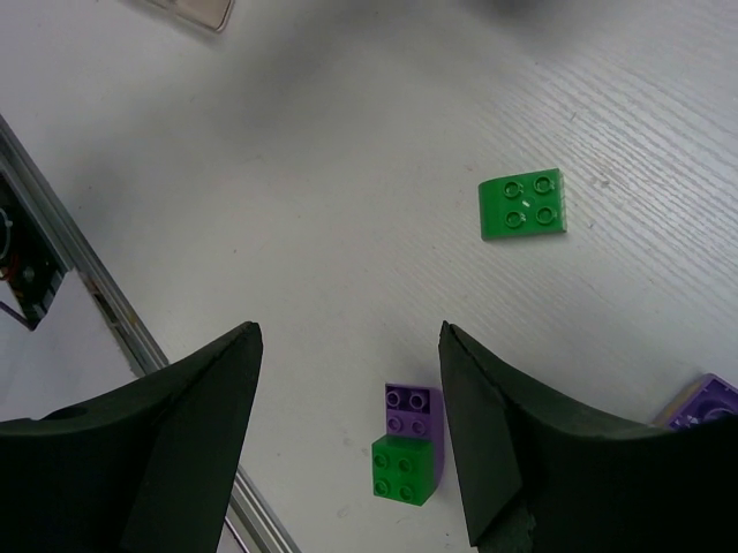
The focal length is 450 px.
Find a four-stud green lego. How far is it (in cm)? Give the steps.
Location: (524, 205)
Edges: (479, 208), (563, 200)
Size in pixels = √((563 − 479)² + (208 − 200)²) = 84 px
True size ≈ 4.5 cm
Distance = focal length × true size / size in pixels = 450 × 4.5 / 84 = 24.1 cm
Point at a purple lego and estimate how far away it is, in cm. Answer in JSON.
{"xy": [706, 406], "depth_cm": 20.1}
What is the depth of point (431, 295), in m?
0.288
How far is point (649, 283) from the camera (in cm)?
22.8
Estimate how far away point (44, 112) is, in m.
0.529
